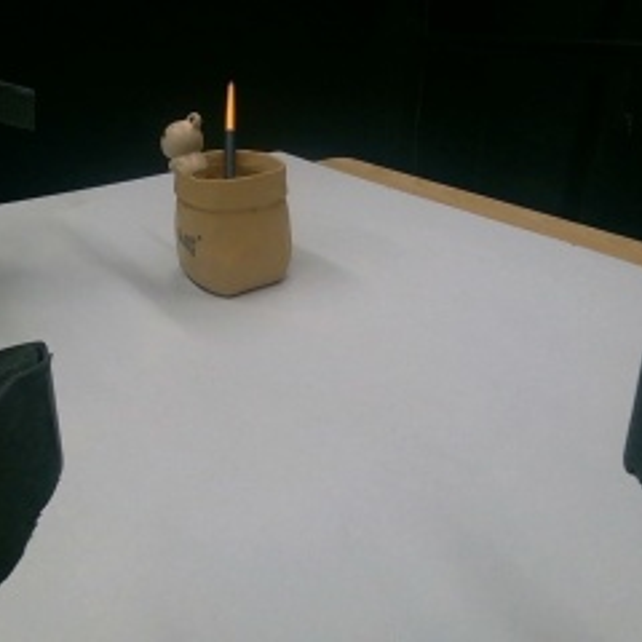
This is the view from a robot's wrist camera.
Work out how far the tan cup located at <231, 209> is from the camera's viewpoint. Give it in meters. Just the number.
0.349
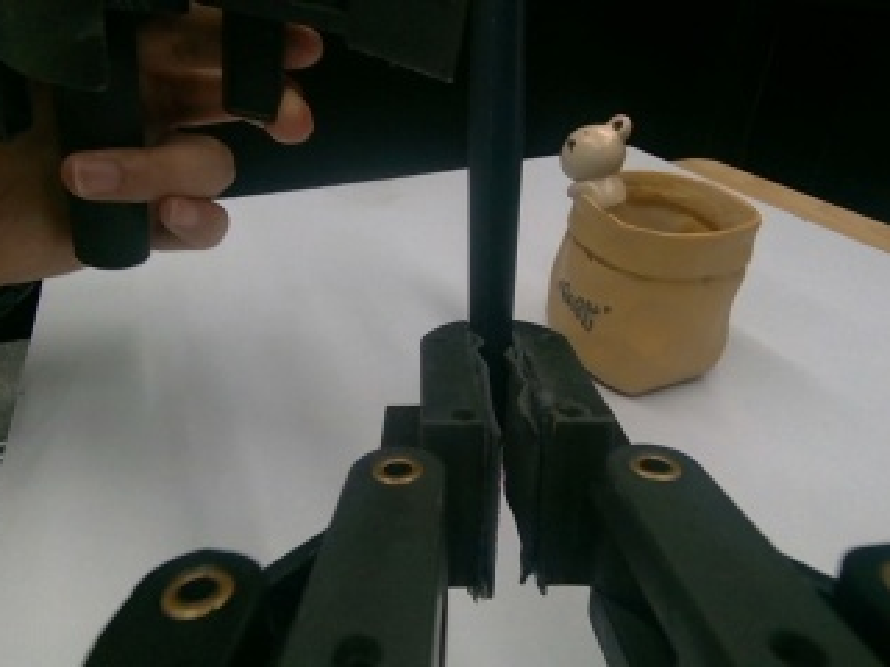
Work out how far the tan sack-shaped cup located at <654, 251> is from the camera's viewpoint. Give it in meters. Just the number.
0.226
